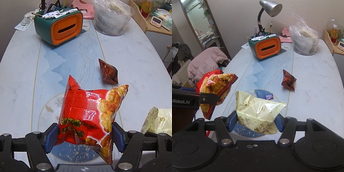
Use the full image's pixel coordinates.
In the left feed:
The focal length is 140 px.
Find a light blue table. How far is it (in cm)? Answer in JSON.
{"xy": [138, 65], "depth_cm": 59.7}
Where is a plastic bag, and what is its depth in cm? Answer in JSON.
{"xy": [111, 18], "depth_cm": 62.1}
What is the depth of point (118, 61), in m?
0.598
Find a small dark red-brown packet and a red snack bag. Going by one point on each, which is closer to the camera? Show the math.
Small dark red-brown packet: pixel (108, 71), depth ≈ 47.9 cm
Red snack bag: pixel (91, 113), depth ≈ 13.2 cm
Depths: 13.2 < 47.9
Closer to the camera: red snack bag
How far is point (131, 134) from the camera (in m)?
0.102
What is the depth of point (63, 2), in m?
0.871
